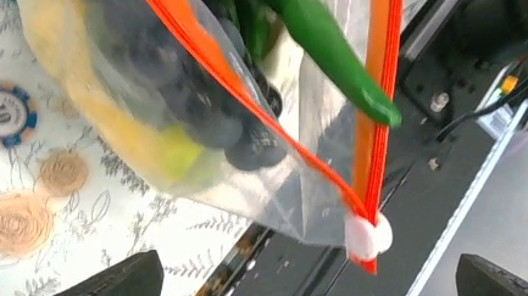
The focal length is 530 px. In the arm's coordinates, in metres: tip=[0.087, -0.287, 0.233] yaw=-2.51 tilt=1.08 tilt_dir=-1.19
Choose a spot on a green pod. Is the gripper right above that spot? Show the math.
Green pod: at (320, 29)
Where the gripper would land: (169, 271)
Offset right in the image ≈ 0.006 m
Offset up in the image ≈ 0.075 m
Image right, in the arm's axes = (cos(yaw), sin(yaw)) = (cos(-2.51), sin(-2.51)) = (-0.807, -0.590)
Image up, in the arm's axes = (-sin(yaw), cos(yaw)) = (0.590, -0.807)
Move = offset right × image right + offset up × image up = 0.006 × (-0.807, -0.590) + 0.075 × (0.590, -0.807) = (0.039, -0.064) m
New position = tip + move = (0.087, -0.287) + (0.039, -0.064) = (0.126, -0.351) m
Distance to move = √(0.039² + (-0.064)²) = 0.075 m
Lined up (within 0.02 m)? 0.075 ≥ 0.02, so no
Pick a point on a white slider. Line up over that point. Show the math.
White slider: at (366, 233)
Where the gripper would land: (169, 271)
Offset right in the image ≈ 0.029 m
Offset up in the image ≈ 0.011 m
Image right, in the arm's axes = (cos(yaw), sin(yaw)) = (cos(-2.51), sin(-2.51)) = (-0.807, -0.590)
Image up, in the arm's axes = (-sin(yaw), cos(yaw)) = (0.590, -0.807)
Move = offset right × image right + offset up × image up = 0.029 × (-0.807, -0.590) + 0.011 × (0.590, -0.807) = (-0.017, -0.026) m
New position = tip + move = (0.087, -0.287) + (-0.017, -0.026) = (0.070, -0.313) m
Distance to move = √((-0.017)² + (-0.026)²) = 0.031 m
Lined up before the move (within 0.02 m)? 0.031 ≥ 0.02, so no
